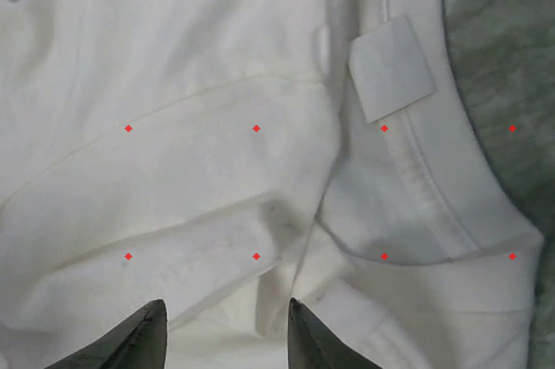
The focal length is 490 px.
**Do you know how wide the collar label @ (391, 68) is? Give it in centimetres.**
Approximately 2.7 cm.

